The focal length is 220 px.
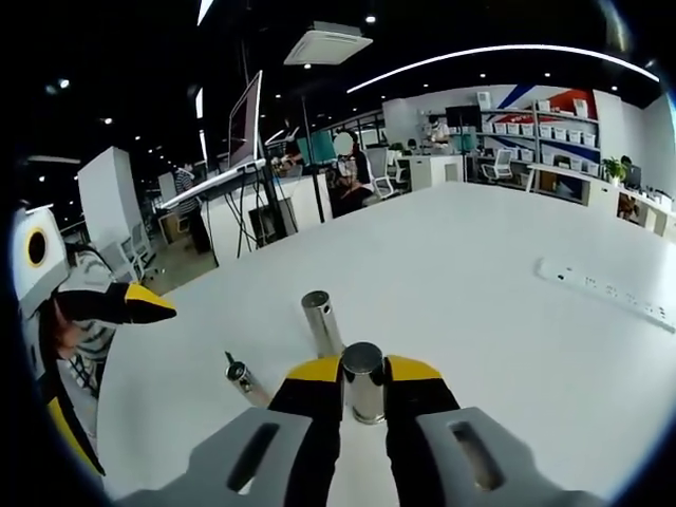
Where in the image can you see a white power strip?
(601,285)

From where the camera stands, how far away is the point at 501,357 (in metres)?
0.138

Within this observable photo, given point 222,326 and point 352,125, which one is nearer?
point 222,326

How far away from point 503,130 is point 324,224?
16.302 ft

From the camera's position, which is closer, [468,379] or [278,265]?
[468,379]

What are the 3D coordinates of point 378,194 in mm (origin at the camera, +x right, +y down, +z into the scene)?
(285, -677, 2313)

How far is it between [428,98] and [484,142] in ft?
5.828

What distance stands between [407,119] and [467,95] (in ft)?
5.547

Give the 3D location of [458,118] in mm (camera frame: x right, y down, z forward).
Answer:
(1727, -2255, 2798)

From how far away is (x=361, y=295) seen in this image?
0.252 metres

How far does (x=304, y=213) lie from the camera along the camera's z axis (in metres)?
1.983

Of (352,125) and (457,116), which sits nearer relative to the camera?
(457,116)

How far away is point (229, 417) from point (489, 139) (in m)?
5.439

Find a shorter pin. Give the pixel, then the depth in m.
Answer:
(242,377), 0.094 m

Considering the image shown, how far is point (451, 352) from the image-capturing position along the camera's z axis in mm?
158

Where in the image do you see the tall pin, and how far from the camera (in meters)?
(319, 320), 0.145 meters

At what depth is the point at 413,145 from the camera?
4.585 meters

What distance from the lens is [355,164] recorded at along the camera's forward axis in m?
2.232

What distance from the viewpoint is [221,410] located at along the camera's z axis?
126 millimetres

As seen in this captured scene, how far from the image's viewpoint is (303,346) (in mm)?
190
